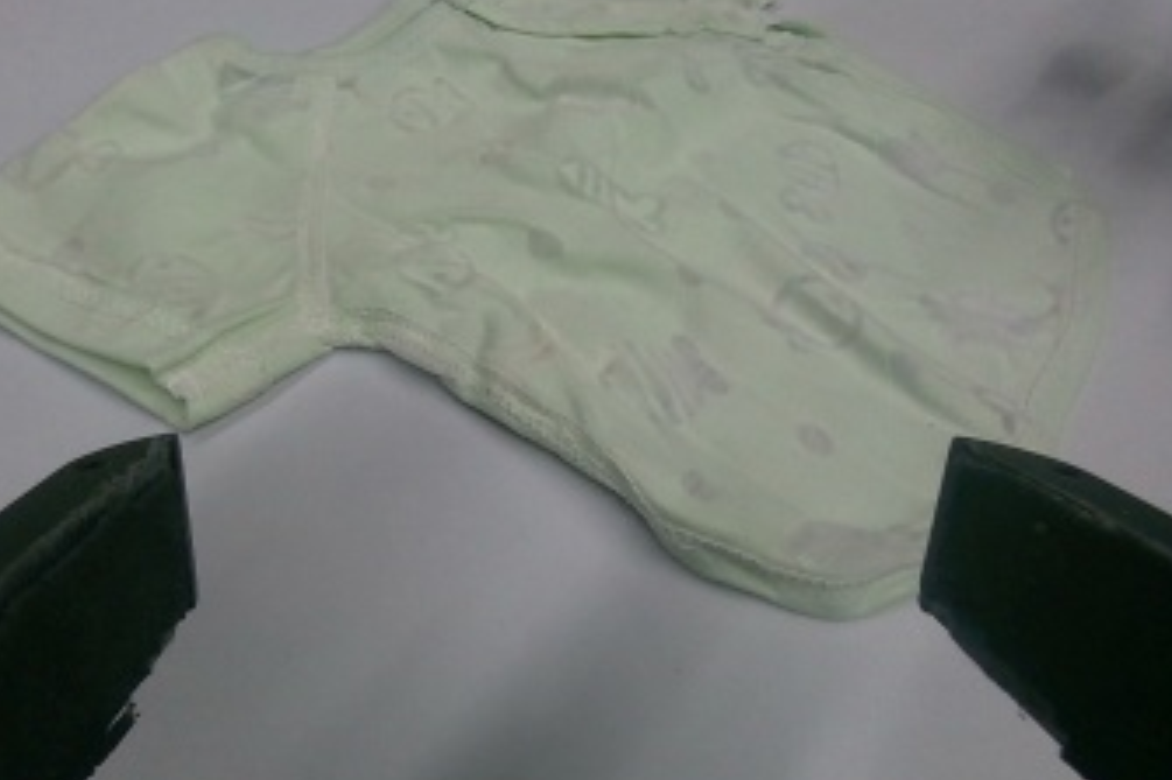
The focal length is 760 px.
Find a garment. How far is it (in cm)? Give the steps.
Pixel: (610, 201)
Edge pixels: (100, 100), (1076, 390)
Apparent size = sqrt((1076 - 100)^2 + (390 - 100)^2) = 1018 px
Actual size: about 26.7 cm
Distance from the camera = focal length * actual size / apparent size = 760 * 26.7 / 1018 = 19.9 cm
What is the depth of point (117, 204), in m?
0.193
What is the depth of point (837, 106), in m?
0.248
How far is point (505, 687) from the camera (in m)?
0.137
